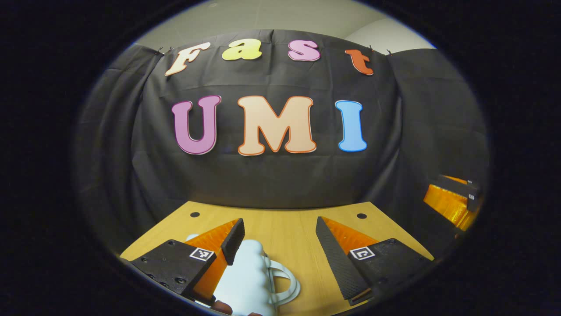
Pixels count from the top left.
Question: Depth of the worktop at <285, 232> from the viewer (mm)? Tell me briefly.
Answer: The depth is 475 mm.

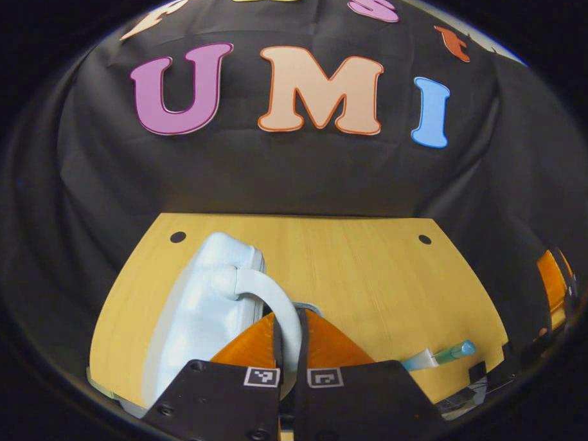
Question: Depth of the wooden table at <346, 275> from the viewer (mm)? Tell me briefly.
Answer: The depth is 493 mm.

